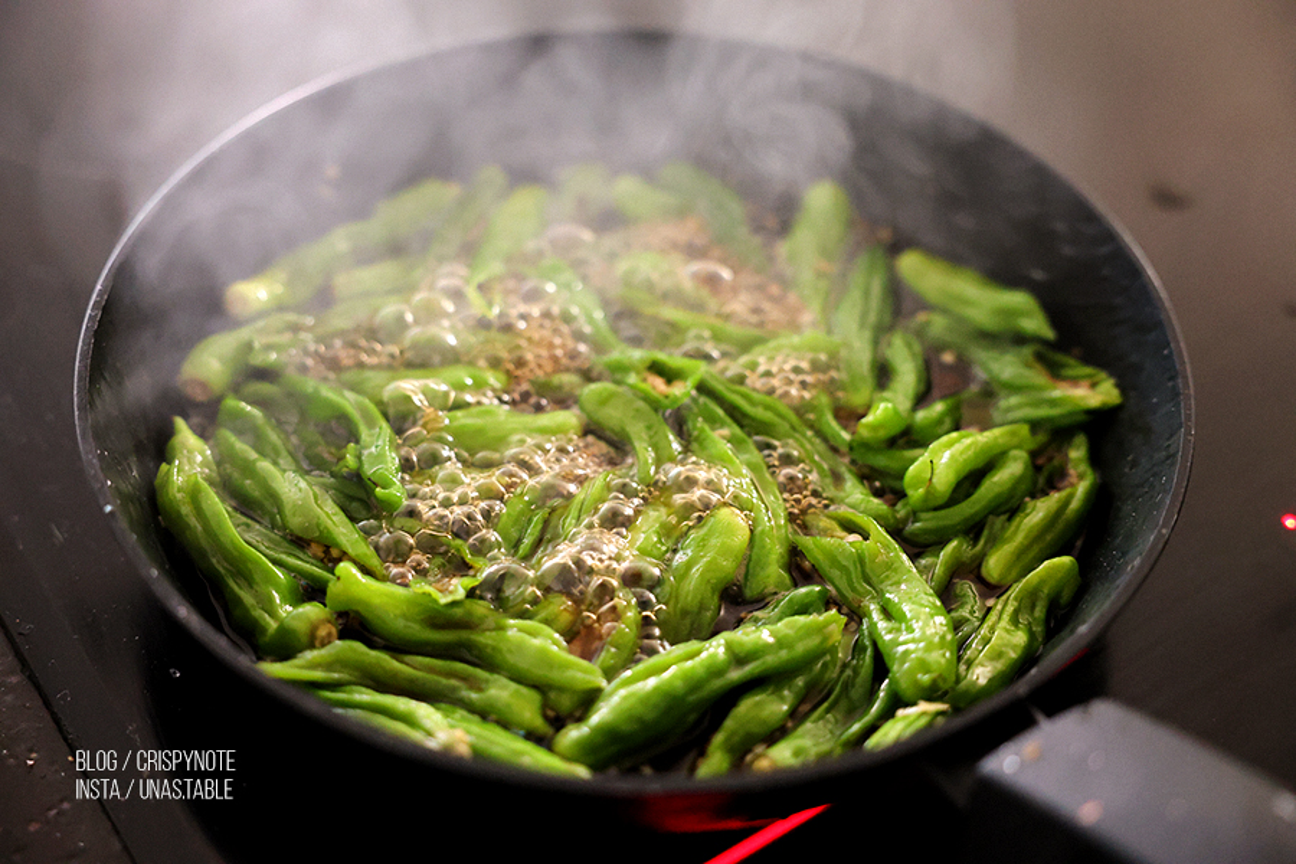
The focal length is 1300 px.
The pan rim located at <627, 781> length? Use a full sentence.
The longest visible dimension of the pan rim located at <627, 781> is 9.0 inches.
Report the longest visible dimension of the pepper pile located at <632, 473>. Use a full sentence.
Measured end to end, the pepper pile located at <632, 473> is approximately 9.8 inches.
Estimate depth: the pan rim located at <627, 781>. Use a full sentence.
From where the picture was taken, the pan rim located at <627, 781> is about 9.9 inches away.
